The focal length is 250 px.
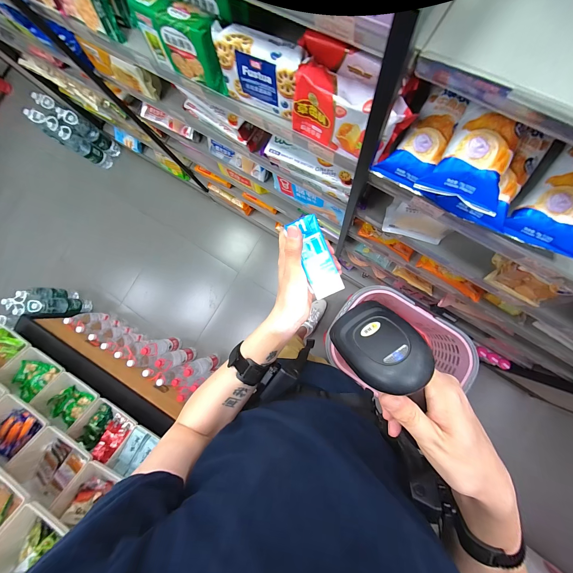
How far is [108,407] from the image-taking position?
1.14 meters

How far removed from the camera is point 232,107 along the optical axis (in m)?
0.52

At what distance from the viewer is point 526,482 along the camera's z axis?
152.4cm

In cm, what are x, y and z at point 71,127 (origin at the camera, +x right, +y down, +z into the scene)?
(-130.8, -97.1, 153.8)

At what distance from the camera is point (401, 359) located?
0.21 m

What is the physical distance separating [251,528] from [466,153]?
0.46 meters

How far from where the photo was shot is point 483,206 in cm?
34.9

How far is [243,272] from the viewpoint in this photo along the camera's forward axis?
160.1 centimetres

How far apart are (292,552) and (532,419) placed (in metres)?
1.93

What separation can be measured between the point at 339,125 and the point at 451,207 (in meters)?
0.22

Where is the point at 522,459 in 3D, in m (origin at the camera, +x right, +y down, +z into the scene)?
(1.430, 1.045, 1.526)

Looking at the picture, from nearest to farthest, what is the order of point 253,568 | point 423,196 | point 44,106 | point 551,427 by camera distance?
point 253,568, point 423,196, point 551,427, point 44,106

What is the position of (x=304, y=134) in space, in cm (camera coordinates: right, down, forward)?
(3.4, -27.7, 45.9)

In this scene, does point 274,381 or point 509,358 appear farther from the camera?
point 509,358

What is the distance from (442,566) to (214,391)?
30.4 cm

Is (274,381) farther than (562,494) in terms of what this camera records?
No

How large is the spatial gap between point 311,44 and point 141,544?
2.056ft

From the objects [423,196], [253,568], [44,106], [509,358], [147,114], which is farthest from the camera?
[44,106]

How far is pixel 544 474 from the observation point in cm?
143.2

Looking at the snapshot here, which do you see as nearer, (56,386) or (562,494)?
(56,386)

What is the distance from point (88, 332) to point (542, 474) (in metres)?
2.68

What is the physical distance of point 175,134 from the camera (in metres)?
0.90

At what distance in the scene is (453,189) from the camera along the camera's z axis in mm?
355
